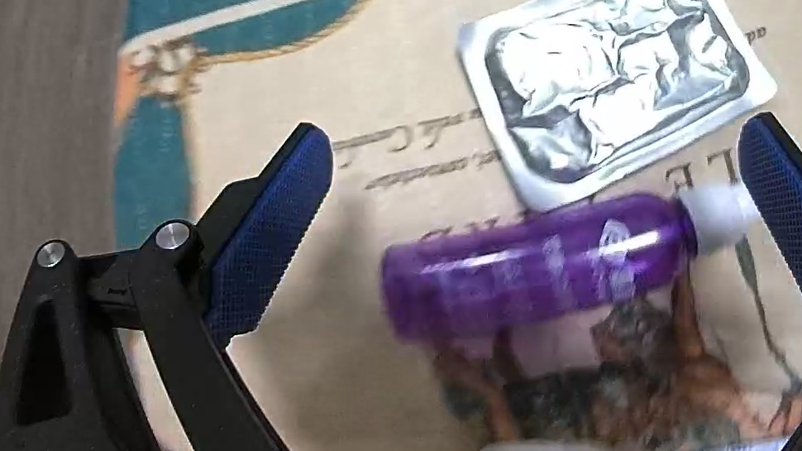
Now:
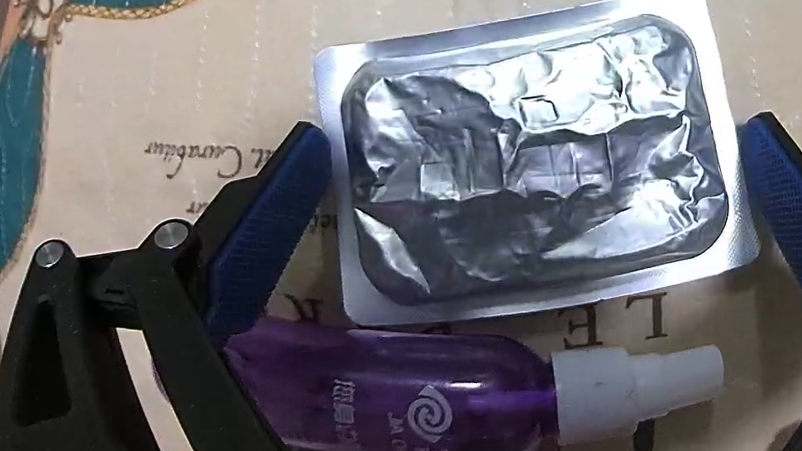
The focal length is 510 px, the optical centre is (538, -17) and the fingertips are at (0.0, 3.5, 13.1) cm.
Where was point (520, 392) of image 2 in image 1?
[666, 222]
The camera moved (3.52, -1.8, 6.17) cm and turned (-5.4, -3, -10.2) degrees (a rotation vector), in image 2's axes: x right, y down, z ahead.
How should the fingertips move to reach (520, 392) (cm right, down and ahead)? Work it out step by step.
Same point in image 1: (666, 222)
Lens distortion: too large to triangulate
Depth by eye ~ 7.0 cm
Right of the camera ~ -0.3 cm
Down from the camera ~ 7.4 cm
From the fingertips = (right, down, depth) - fingertips = (-0.3, 7.4, 7.0) - (0.0, 3.5, 13.1) = (-0.3, 3.9, -6.1) cm
Between the fingers? no
